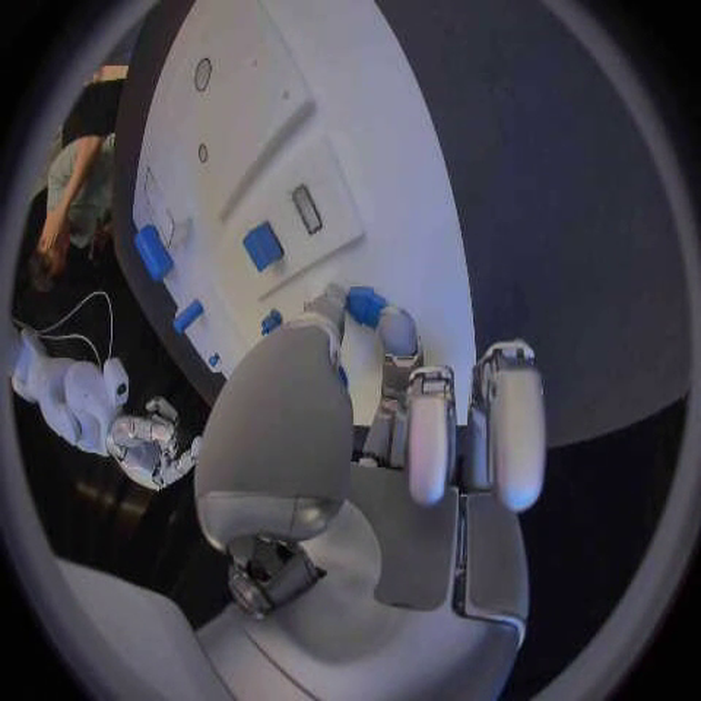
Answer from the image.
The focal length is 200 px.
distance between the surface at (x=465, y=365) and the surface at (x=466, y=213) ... 9.5 centimeters.
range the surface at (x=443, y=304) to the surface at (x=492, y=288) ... 3.4 centimeters.
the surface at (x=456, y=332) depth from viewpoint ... 13.1 centimeters.
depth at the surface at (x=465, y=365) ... 14.5 centimeters.
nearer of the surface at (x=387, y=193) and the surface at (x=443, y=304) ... The surface at (x=387, y=193).
